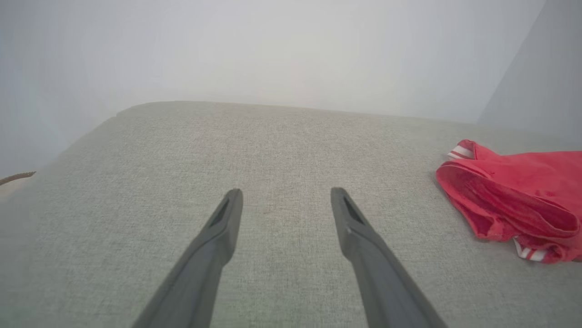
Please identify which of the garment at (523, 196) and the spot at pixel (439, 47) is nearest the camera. the garment at (523, 196)
